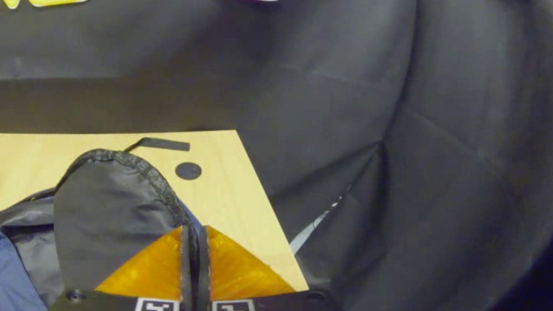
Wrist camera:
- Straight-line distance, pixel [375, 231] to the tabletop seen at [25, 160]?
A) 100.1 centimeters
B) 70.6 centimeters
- A) 100.1 centimeters
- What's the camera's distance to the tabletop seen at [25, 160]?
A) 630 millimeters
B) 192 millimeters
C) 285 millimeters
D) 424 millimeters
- D) 424 millimeters
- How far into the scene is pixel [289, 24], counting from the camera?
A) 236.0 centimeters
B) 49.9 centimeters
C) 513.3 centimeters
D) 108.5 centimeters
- B) 49.9 centimeters
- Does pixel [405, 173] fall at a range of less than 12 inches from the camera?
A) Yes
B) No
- B) No
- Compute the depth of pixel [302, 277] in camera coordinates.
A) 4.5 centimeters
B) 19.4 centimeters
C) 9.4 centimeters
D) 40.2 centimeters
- D) 40.2 centimeters
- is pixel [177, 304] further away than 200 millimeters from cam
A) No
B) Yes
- A) No
